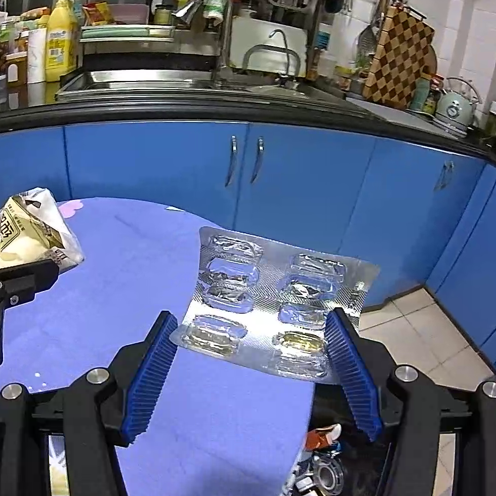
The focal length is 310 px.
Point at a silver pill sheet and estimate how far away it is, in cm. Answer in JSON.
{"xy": [277, 301], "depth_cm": 12.1}
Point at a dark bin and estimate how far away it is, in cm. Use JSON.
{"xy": [333, 473], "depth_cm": 45.0}
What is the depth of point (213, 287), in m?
0.127
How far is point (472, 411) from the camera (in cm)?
5.7
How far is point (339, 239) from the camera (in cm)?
93.4
